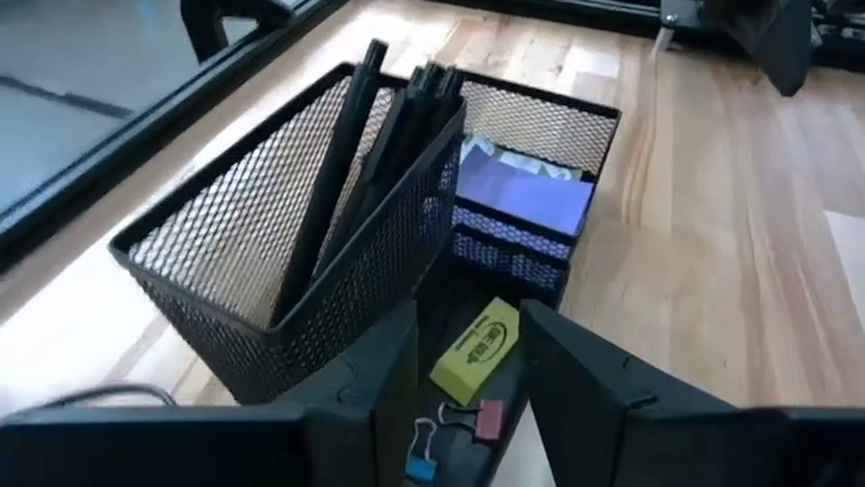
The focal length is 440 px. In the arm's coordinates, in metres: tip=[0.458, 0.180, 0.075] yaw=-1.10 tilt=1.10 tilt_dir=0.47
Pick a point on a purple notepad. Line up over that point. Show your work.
Purple notepad: pixel (533, 196)
Going straight down, the gripper lands at: (461, 441)
Gap right in the picture ≈ 0.045 m
Gap up in the picture ≈ 0.125 m
Picture right, in the arm's axes = (cos(yaw), sin(yaw)) = (cos(-1.10), sin(-1.10)) = (0.454, -0.891)
Picture up, in the arm's axes = (-sin(yaw), cos(yaw)) = (0.891, 0.454)
Move = gap right · picture right + gap up · picture up = 0.045 · (0.454, -0.891) + 0.125 · (0.891, 0.454) = (0.132, 0.017) m
Target = tip + move = (0.458, 0.180) + (0.132, 0.017) = (0.590, 0.197) m
Length of the move = √(0.132² + 0.017²) = 0.133 m
Lined up already (within 0.02 m)? 0.133 ≥ 0.02, so no
